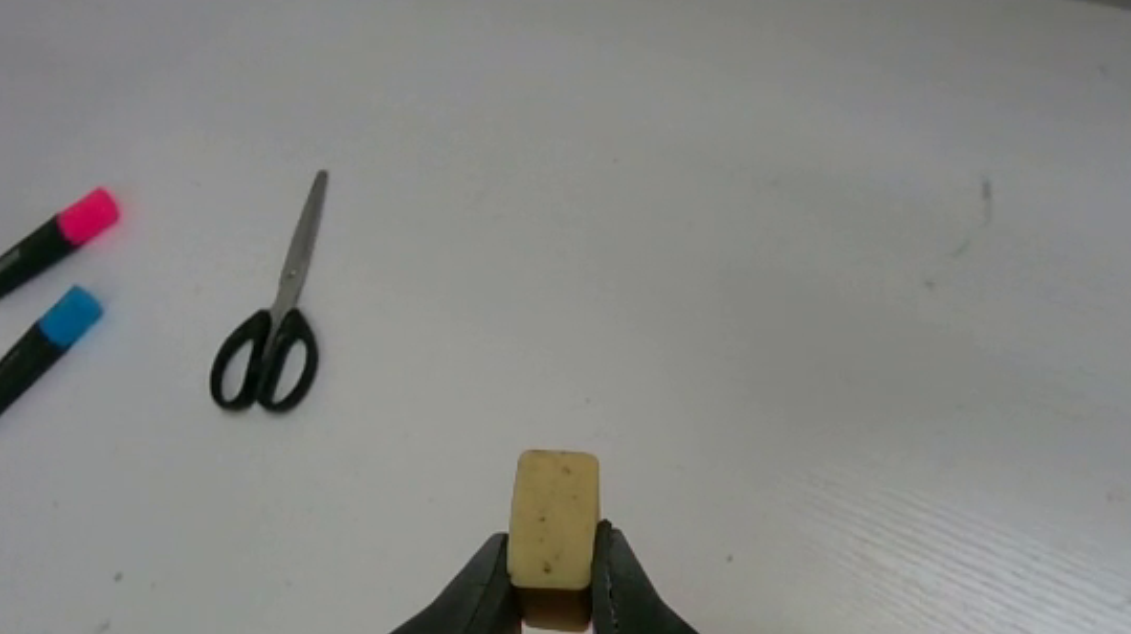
Between the pink-black marker near 74,227 and the tiny tan eraser near 553,509, how far is it in cm?
=> 53.4 cm
I'm curious how wide the tiny tan eraser near 553,509 is. Use cm.
=> 1.3 cm
Which lies at the greater depth: the pink-black marker near 74,227 or the tiny tan eraser near 553,509?
=> the pink-black marker
Could you tell me how long the tiny tan eraser near 553,509 is in the real world in cm?
=> 2.9 cm
